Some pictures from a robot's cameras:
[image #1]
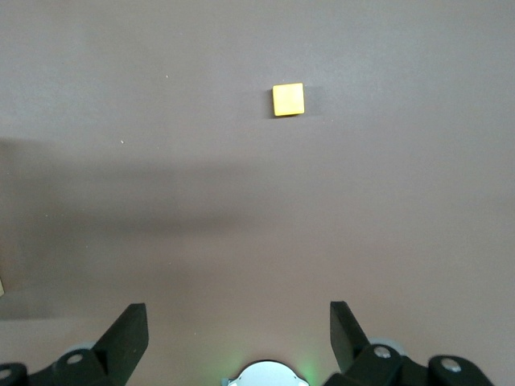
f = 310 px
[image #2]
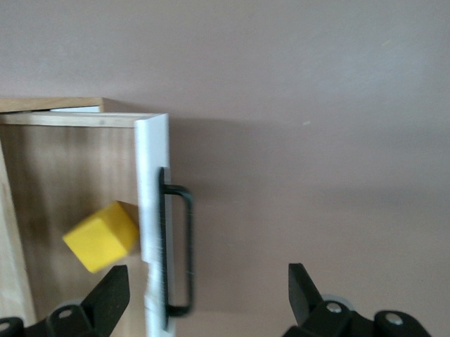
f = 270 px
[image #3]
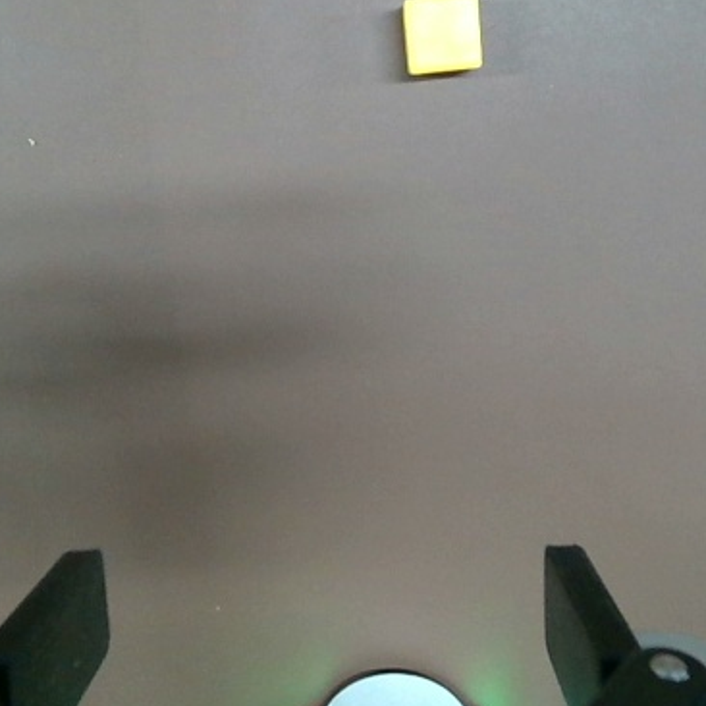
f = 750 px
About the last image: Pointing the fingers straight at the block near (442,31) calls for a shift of 61 mm right and 194 mm up.
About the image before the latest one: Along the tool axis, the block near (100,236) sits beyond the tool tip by 116 mm.
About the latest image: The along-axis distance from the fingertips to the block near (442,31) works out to 373 mm.
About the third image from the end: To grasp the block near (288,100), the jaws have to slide right.
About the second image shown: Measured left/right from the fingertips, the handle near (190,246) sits 30 mm left.
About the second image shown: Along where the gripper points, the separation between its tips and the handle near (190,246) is 142 mm.
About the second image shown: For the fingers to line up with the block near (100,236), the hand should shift 119 mm left.
